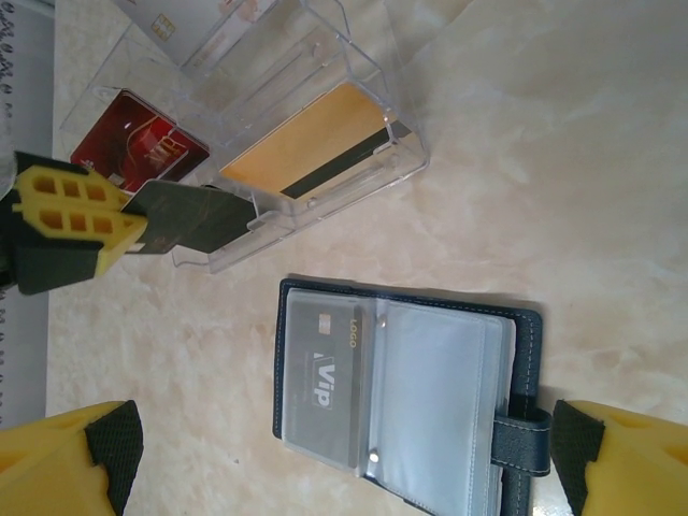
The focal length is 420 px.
Query: If this photo were printed on thin paper and viewed through the back against a light, would the black card seen at (195, 215) appear to the left or right of the orange-gold card seen at (302, 141)?
a: right
b: left
Result: a
Query: In a horizontally flipped copy of this photo, which side of the grey VIP card seen at (324, 376) would the black card seen at (195, 215) be on: right or left?
a: left
b: right
Result: b
